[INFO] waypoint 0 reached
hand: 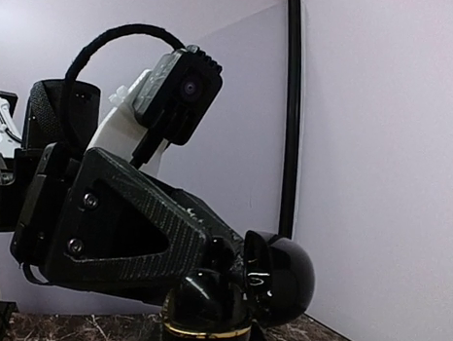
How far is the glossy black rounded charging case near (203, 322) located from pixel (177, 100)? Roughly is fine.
137 mm
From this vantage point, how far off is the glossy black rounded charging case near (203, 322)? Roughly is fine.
68 mm
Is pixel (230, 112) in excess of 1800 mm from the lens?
no
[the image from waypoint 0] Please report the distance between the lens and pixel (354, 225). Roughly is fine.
732 mm
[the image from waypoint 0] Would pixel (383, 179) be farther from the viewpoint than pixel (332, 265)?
no
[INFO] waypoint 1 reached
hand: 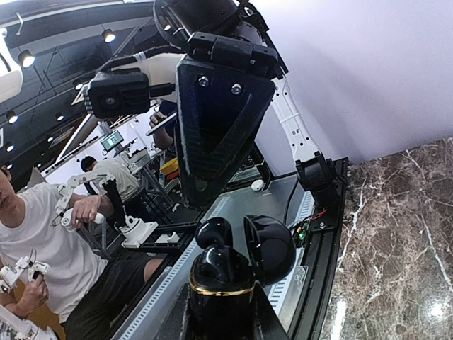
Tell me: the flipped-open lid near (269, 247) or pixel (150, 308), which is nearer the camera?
the flipped-open lid near (269, 247)
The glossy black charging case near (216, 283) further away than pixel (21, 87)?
no
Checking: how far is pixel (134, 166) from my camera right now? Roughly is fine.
3199 mm
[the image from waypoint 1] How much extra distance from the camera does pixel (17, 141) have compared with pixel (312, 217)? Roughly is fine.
3087 mm
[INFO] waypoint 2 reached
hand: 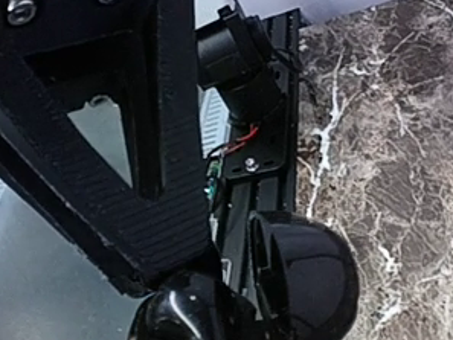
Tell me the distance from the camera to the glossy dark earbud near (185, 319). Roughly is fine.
76 mm
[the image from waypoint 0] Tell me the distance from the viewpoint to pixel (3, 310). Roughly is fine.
589 mm
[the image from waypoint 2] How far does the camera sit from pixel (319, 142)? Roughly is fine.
533 mm
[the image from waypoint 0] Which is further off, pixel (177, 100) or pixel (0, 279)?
pixel (0, 279)
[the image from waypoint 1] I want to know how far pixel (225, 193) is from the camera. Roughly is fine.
1003 mm
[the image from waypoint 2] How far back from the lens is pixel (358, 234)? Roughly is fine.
438 mm
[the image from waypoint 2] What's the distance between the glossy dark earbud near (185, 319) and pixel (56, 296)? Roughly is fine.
515 mm
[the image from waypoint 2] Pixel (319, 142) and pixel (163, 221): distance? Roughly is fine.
443 mm
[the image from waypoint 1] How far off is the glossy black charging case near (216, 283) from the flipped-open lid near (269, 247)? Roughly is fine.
28 mm
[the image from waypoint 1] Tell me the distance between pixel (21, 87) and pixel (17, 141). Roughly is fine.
5023 mm
